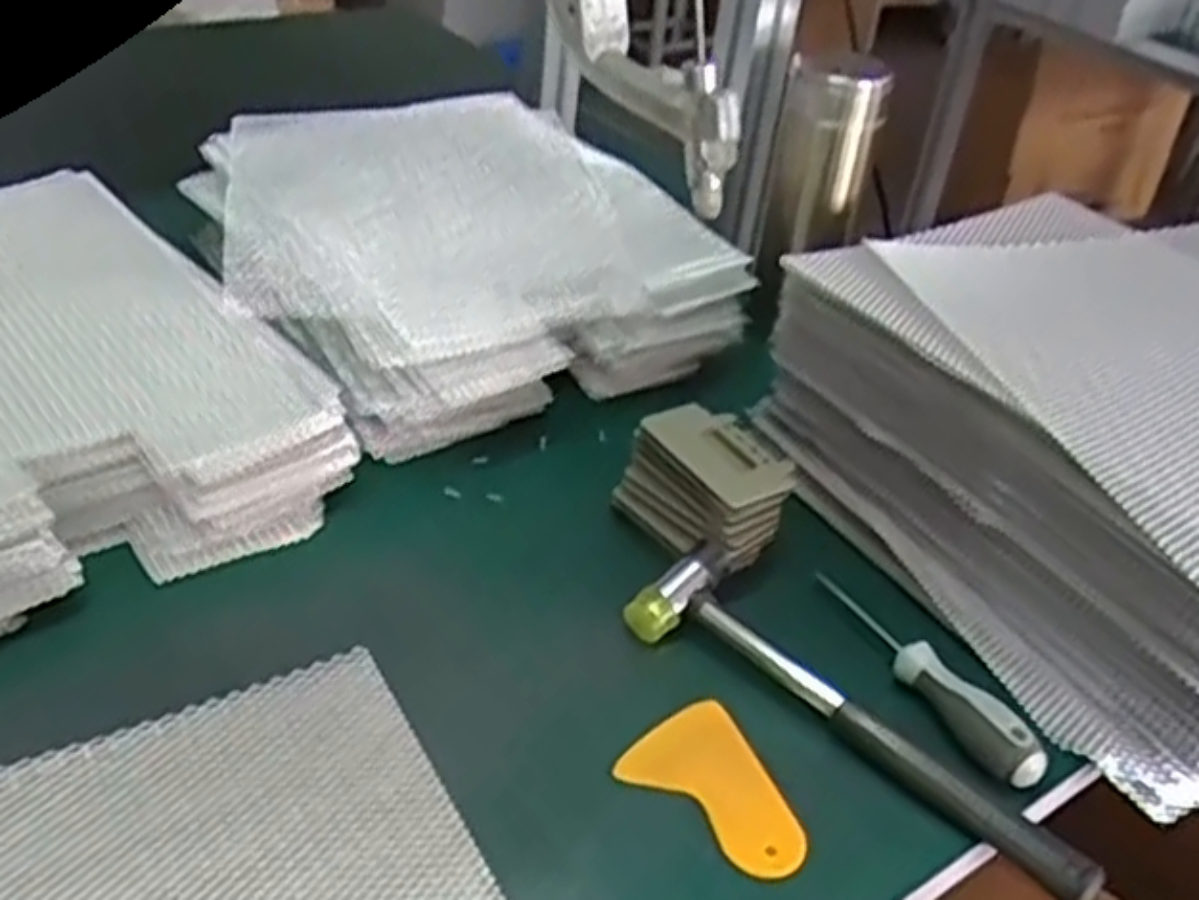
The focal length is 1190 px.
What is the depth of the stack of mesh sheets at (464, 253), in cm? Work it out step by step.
Opposite edges: (200, 253), (746, 256)
Physical size ≈ 37.4 cm
Size in the image = √((746 - 200)² + (256 - 253)²) = 546 px
Distance from the camera = focal length · physical size / size in the image = 1190 · 37.4 / 546 = 81.5 cm
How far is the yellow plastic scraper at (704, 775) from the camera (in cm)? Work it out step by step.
Opposite edges: (652, 727), (798, 871)
Physical size ≈ 9.4 cm
Size in the image = √((798 - 652)² + (871 - 727)²) = 205 px
Distance from the camera = focal length · physical size / size in the image = 1190 · 9.4 / 205 = 54.6 cm
